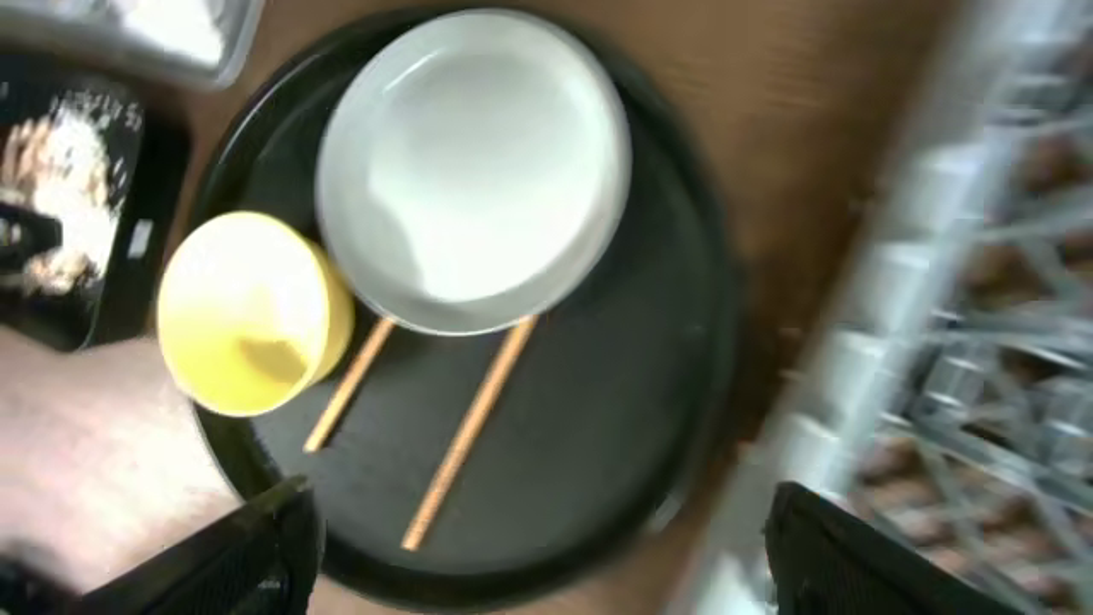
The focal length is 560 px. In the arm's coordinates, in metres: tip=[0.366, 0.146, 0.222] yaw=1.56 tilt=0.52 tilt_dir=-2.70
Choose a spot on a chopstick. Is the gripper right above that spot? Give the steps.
Chopstick: at (490, 386)
Where the gripper would land: (639, 382)
Gap right in the picture ≈ -0.088 m
Gap up in the picture ≈ -0.005 m
Picture right, in the arm's axes = (cos(yaw), sin(yaw)) = (cos(1.56), sin(1.56)) = (0.011, 1.000)
Picture up, in the arm's axes = (-sin(yaw), cos(yaw)) = (-1.000, 0.011)
Move = gap right · picture right + gap up · picture up = -0.088 · (0.011, 1.000) + (-0.005) · (-1.000, 0.011) = (0.004, -0.088) m
Target = tip + move = (0.366, 0.146) + (0.004, -0.088) = (0.370, 0.058) m
Length of the move = √(0.004² + (-0.088)²) = 0.088 m
Lined up (within 0.02 m)? 0.088 ≥ 0.02, so no
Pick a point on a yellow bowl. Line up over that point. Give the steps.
Yellow bowl: at (257, 301)
Where the gripper would land: (639, 382)
Gap right in the picture ≈ -0.255 m
Gap up in the picture ≈ 0.046 m
Picture right, in the arm's axes = (cos(yaw), sin(yaw)) = (cos(1.56), sin(1.56)) = (0.011, 1.000)
Picture up, in the arm's axes = (-sin(yaw), cos(yaw)) = (-1.000, 0.011)
Move = gap right · picture right + gap up · picture up = -0.255 · (0.011, 1.000) + 0.046 · (-1.000, 0.011) = (-0.049, -0.254) m
Target = tip + move = (0.366, 0.146) + (-0.049, -0.254) = (0.317, -0.108) m
Length of the move = √((-0.049)² + (-0.254)²) = 0.259 m
Lined up to begin with (within 0.02 m)? 0.259 ≥ 0.02, so no
